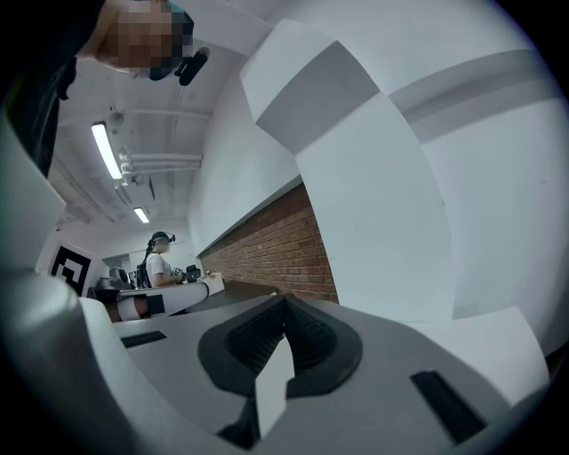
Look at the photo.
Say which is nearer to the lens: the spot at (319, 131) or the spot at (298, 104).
the spot at (298, 104)
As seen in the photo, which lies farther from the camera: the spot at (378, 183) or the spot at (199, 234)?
the spot at (199, 234)
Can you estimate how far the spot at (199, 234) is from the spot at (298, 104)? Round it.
320cm
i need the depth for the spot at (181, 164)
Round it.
184cm
